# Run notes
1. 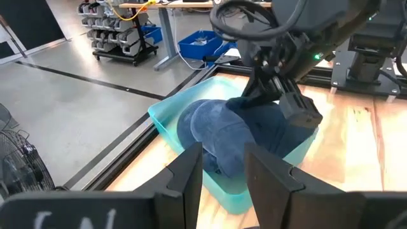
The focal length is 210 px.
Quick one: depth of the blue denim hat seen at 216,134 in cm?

I'd say 29.5 cm.

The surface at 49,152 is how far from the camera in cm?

I'd say 177.7 cm.

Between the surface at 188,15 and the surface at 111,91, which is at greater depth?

The surface at 188,15, by depth.

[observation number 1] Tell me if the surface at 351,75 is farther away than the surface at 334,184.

yep

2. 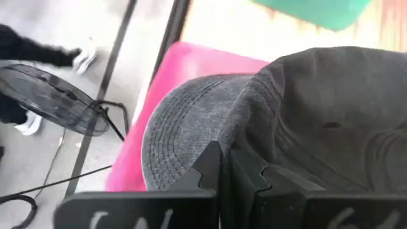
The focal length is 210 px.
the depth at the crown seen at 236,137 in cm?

It's about 10.4 cm away.

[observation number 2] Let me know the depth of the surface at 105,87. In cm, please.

Roughly 155.2 cm from the viewpoint.

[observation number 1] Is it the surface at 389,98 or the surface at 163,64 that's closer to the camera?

It looks like the surface at 389,98 is nearer.

